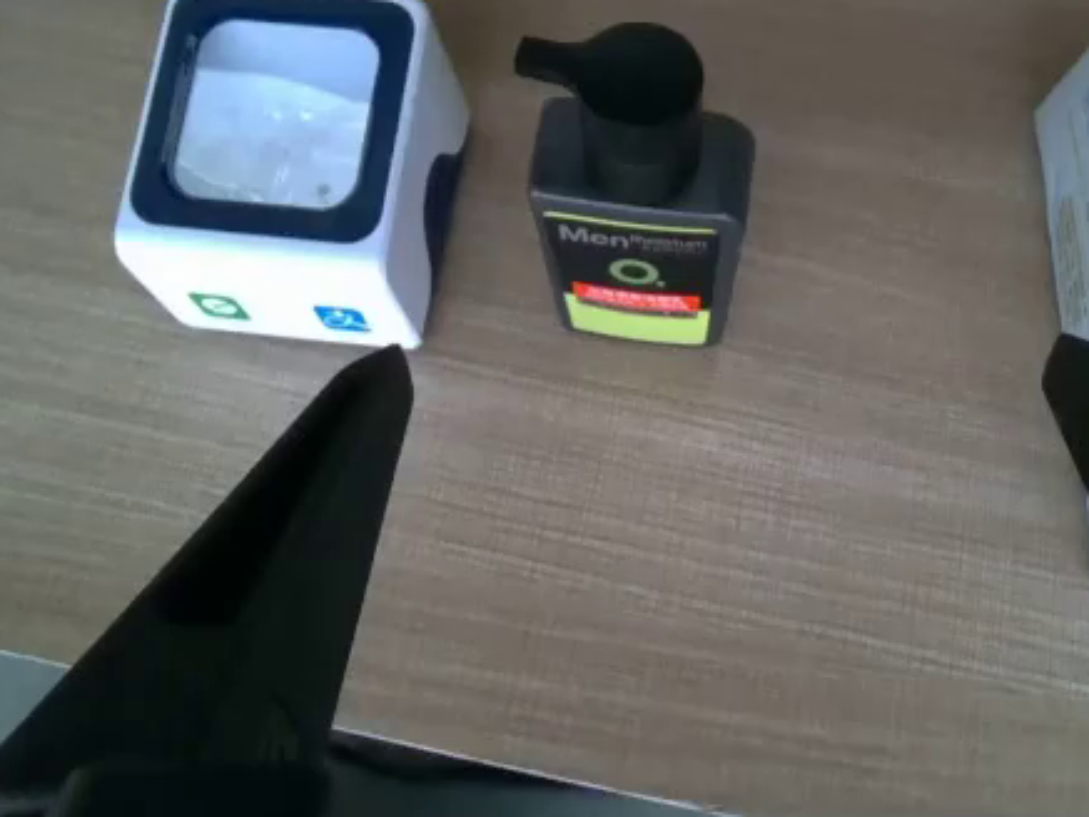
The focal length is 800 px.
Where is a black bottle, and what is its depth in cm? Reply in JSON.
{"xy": [644, 160], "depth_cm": 20.7}
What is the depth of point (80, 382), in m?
0.309
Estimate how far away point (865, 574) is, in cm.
29.6
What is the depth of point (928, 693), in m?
0.284
